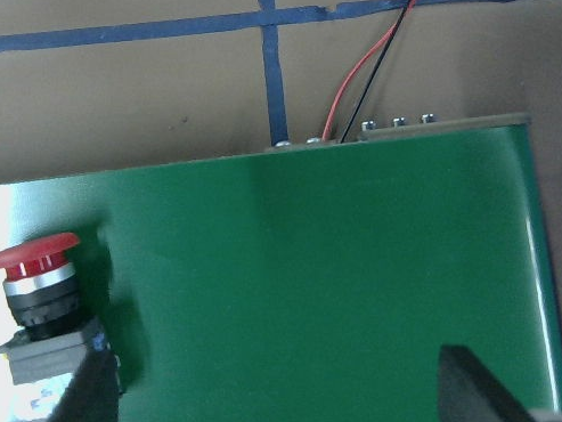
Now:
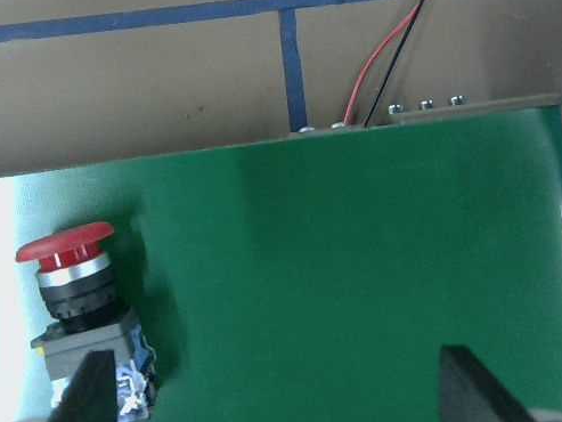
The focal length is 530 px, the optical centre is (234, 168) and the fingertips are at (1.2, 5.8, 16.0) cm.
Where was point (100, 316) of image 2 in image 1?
[63, 324]
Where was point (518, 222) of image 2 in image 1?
[486, 235]
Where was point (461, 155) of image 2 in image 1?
[434, 170]
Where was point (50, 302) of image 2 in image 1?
[15, 310]
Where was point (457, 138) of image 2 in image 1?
[430, 154]
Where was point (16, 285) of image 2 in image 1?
out of view
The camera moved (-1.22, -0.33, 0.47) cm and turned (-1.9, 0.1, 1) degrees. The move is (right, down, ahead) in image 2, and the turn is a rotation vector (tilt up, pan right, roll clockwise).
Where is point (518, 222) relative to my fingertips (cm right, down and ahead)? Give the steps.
Same point in image 1: (486, 235)
Lens distortion: small
Without the rotation = (486, 235) rotated by (1.9, -0.1, -1) degrees = (485, 213)
Disparity in x = 485 - 518 = -33 px
Pixels from centre = 485 - 234 = 251 px
Depth = (focal length * move right - pixels from centre * move ahead) / disparity = (530 * (-1.22) - 251 * 0.47) / (-33) = (-646.6 - 117.97) / (-33) = -764.57 / (-33) = 23.2 cm
Right of the camera = (x - centre x) * depth / focal length = (518 - 234) * 23.2 / 530 = 12.4 cm
Down from the camera = (y - centre y) * depth / focal length = (222 - 168) * 23.2 / 530 = 2.4 cm
From the fingertips = (right, down, depth) - fingertips = (12.4, 2.4, 23.2) - (1.2, 5.8, 16.0) = (11.2, -3.4, 7.2) cm
Between the fingers? no
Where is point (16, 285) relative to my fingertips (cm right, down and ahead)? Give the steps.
Same point in image 1: out of view, so can't triangulate
Estimated depth: about 23.4 cm
Right of the camera = (x - centre x) * depth / focal length = (16 - 234) * 23.4 / 530 = -9.6 cm
Down from the camera = (y - centre y) * depth / focal length = (285 - 168) * 23.4 / 530 = 5.2 cm
From the fingertips = (right, down, depth) - fingertips = (-9.6, 5.2, 23.4) - (1.2, 5.8, 16.0) = (-10.8, -0.6, 7.4) cm
Between the fingers? no
